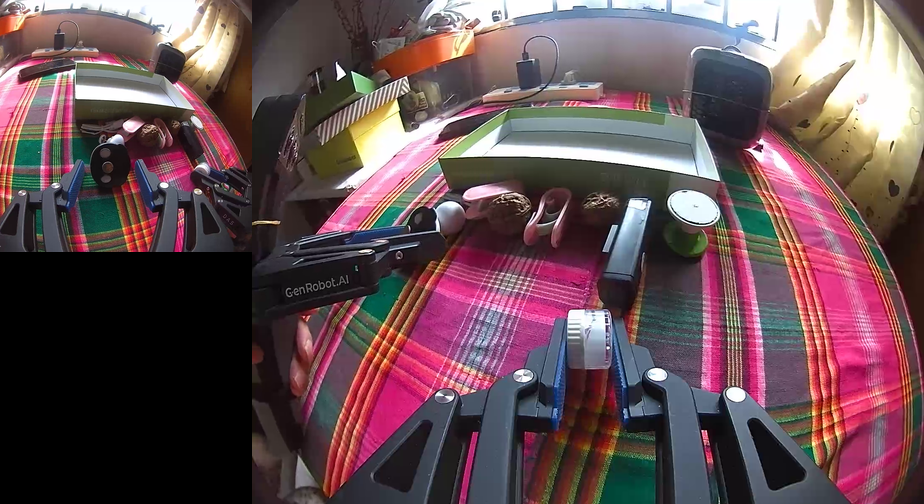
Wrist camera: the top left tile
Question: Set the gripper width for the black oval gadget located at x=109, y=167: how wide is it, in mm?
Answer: Roughly 40 millimeters.

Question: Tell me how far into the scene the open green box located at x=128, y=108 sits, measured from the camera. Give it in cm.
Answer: Roughly 16.7 centimeters.

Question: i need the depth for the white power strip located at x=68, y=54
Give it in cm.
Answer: Roughly 34.7 centimeters.

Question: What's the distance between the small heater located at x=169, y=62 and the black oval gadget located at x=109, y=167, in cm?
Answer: Roughly 36.5 centimeters.

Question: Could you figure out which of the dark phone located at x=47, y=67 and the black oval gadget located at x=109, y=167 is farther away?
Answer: The dark phone.

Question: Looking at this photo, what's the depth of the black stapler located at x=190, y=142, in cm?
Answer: Roughly 16.0 centimeters.

